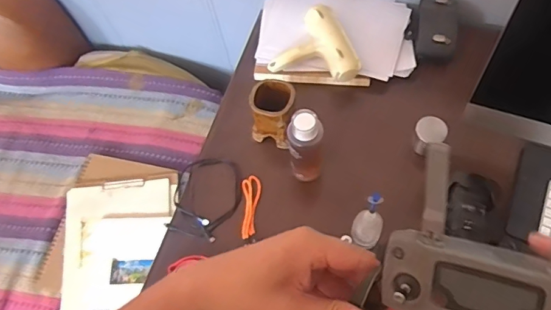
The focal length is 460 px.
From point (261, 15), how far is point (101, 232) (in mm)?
715

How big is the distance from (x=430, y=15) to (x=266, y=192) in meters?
0.56

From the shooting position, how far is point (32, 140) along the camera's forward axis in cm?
147.8

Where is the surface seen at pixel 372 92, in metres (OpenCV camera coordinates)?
(0.221, -0.143, 1.028)

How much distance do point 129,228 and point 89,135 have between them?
0.38 m

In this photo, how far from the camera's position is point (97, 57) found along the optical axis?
160.7 cm

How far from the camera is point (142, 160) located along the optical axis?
1.39 metres

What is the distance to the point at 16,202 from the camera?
1349 millimetres

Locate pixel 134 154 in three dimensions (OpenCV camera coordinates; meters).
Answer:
(-0.418, -0.002, 1.403)

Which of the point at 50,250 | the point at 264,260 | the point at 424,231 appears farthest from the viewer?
the point at 50,250

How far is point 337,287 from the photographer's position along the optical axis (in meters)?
0.38

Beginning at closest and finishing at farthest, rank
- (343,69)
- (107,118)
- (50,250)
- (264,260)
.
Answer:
(264,260), (343,69), (50,250), (107,118)

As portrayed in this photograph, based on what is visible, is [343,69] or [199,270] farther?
[343,69]

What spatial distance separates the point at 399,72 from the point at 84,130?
100.6 cm

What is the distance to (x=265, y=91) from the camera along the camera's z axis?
92.5 centimetres

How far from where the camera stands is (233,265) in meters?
0.36

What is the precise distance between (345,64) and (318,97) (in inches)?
4.28

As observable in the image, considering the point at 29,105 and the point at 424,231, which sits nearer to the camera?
the point at 424,231

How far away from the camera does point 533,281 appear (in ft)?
0.91

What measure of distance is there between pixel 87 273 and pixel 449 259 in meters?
1.14

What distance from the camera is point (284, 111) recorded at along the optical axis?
893 mm

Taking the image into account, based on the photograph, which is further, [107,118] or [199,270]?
[107,118]

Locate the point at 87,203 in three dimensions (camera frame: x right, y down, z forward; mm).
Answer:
(-513, 134, 1305)
